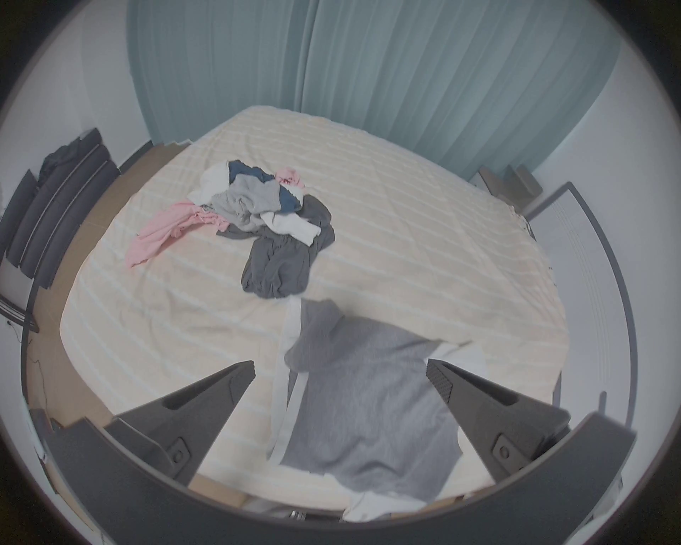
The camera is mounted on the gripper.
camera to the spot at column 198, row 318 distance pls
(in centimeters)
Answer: The distance from the camera to the spot at column 198, row 318 is 33.0 cm.
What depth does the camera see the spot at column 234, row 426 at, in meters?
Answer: In camera coordinates, the spot at column 234, row 426 has a depth of 0.258 m.
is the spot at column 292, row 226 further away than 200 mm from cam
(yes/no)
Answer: Yes
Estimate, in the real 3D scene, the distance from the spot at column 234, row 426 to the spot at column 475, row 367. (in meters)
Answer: The direct distance between the spot at column 234, row 426 and the spot at column 475, row 367 works out to 0.557 m.
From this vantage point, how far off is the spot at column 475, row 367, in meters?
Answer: The spot at column 475, row 367 is at a depth of 0.360 m.
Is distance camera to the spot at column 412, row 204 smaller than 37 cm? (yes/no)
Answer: No
